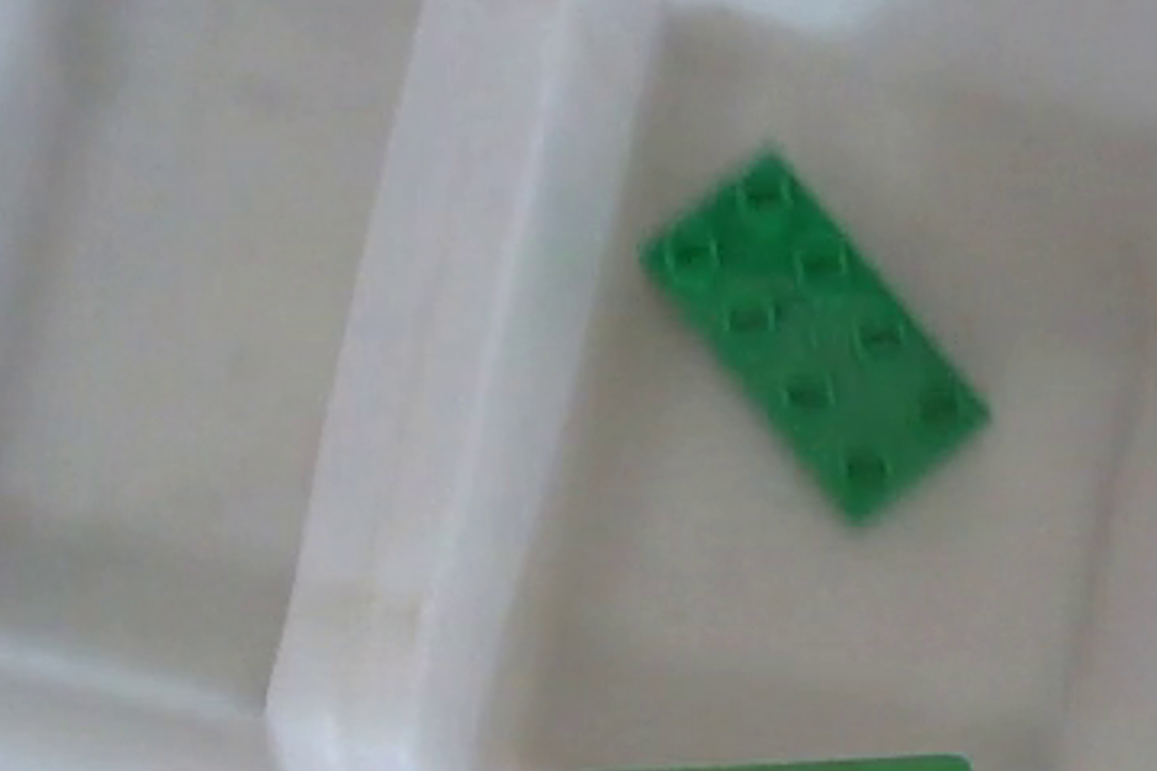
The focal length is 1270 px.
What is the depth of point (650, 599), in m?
0.24
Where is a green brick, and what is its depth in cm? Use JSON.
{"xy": [760, 268], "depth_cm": 22.3}
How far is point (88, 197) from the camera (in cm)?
25.4
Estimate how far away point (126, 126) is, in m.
0.25
